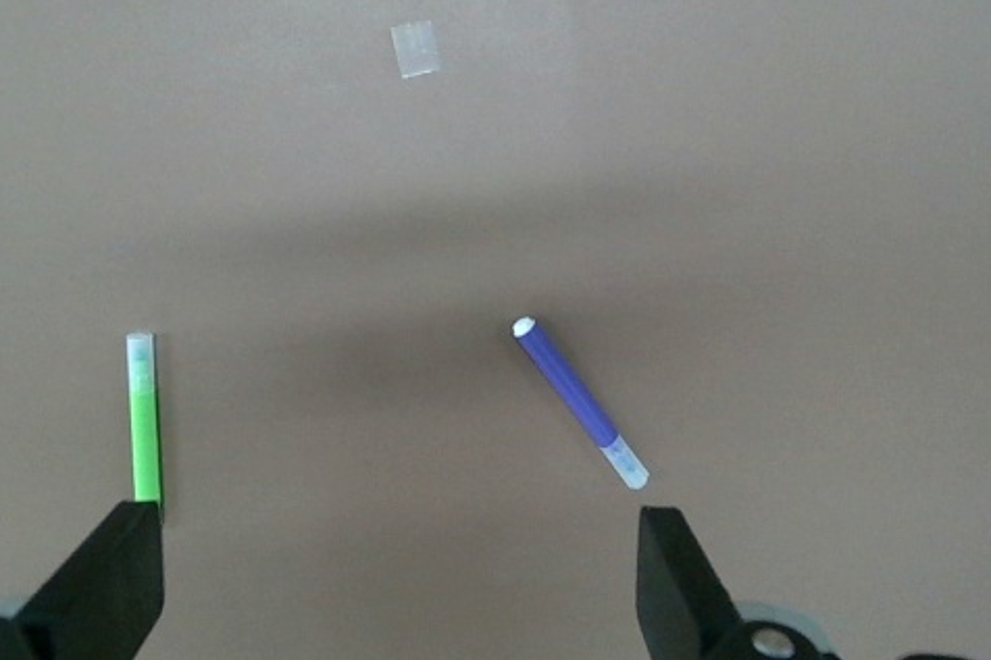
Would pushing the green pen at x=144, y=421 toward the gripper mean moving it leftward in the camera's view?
No
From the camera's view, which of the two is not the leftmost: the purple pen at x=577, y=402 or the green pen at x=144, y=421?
The purple pen
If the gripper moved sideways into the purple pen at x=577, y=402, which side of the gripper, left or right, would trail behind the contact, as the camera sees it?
Left
